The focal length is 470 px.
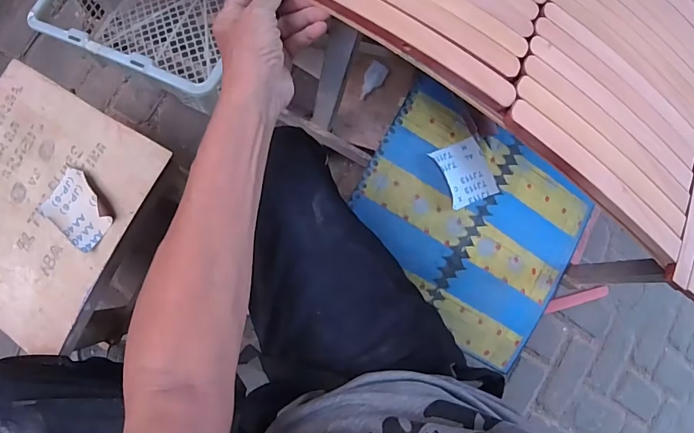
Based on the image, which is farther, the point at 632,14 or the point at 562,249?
the point at 562,249

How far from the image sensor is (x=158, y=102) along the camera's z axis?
35.94 inches

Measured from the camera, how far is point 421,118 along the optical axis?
749 millimetres

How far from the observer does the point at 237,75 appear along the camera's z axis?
34.6cm

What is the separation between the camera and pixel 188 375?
0.979 feet

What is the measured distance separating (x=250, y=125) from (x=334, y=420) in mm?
253

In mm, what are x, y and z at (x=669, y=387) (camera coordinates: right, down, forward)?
(893, 443, 995)

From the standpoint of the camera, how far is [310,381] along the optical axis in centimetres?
46.9

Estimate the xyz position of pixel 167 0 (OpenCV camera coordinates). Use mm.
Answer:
(-315, -397, 741)

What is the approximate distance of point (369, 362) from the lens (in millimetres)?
473

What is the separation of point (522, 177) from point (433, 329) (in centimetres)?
37.1

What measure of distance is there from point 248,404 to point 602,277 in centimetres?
59.0

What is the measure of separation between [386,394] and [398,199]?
41.0 centimetres

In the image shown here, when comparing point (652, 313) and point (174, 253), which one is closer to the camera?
point (174, 253)

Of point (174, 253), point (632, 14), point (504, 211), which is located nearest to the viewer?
point (174, 253)

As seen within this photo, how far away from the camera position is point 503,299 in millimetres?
758

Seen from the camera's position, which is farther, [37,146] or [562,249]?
[562,249]

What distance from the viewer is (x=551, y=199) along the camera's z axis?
76.6 cm

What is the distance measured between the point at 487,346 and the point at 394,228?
25.9cm

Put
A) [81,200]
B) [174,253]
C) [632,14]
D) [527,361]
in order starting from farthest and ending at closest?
[527,361]
[81,200]
[632,14]
[174,253]

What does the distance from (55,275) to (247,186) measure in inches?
14.12

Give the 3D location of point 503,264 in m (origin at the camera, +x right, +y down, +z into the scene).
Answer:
(0.265, 0.077, 0.759)

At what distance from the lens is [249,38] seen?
348mm
